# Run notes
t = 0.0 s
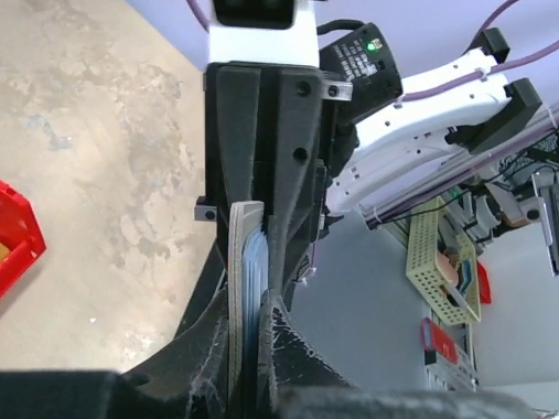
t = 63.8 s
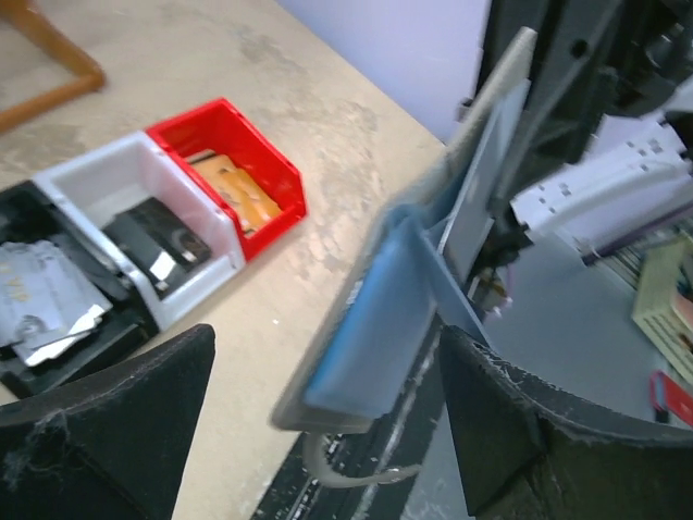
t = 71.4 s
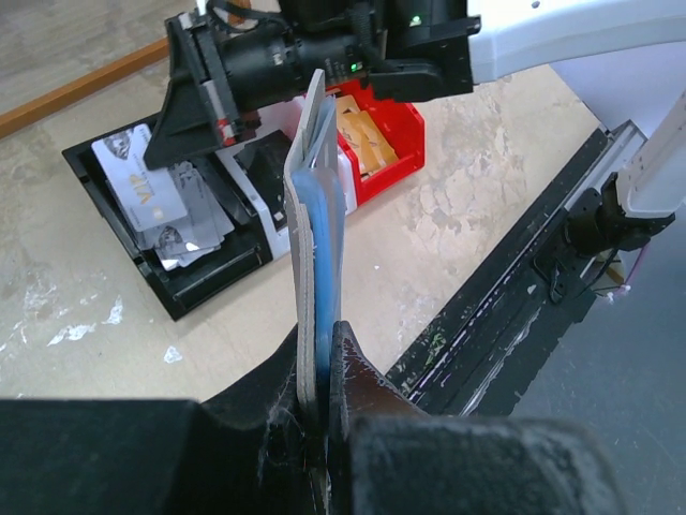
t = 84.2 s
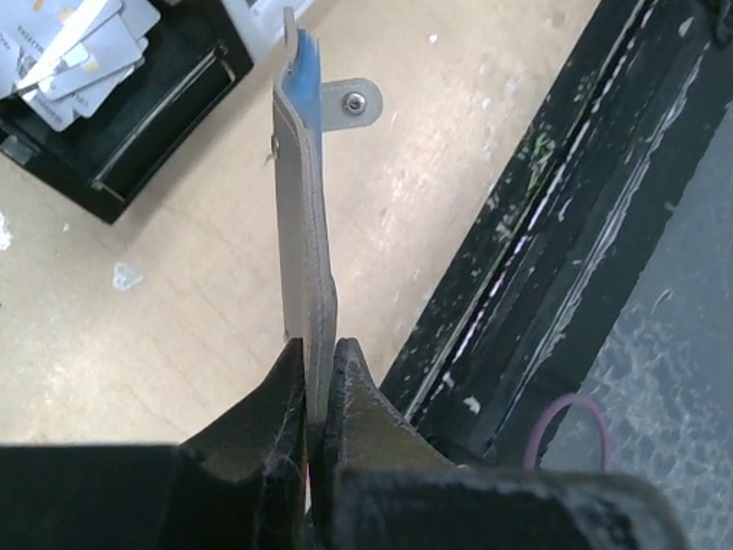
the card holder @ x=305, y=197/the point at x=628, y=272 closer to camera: the card holder @ x=305, y=197
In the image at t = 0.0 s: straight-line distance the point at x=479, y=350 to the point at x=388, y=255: 97 inches
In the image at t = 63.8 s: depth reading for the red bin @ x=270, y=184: 23 inches
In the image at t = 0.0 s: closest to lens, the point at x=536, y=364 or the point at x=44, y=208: the point at x=44, y=208
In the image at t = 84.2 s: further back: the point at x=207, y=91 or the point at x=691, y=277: the point at x=691, y=277
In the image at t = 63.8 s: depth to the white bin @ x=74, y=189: 17 inches
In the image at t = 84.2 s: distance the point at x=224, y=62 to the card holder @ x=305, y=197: 8 inches
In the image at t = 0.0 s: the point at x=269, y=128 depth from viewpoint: 9 inches
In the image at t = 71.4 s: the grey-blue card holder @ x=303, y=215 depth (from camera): 5 inches
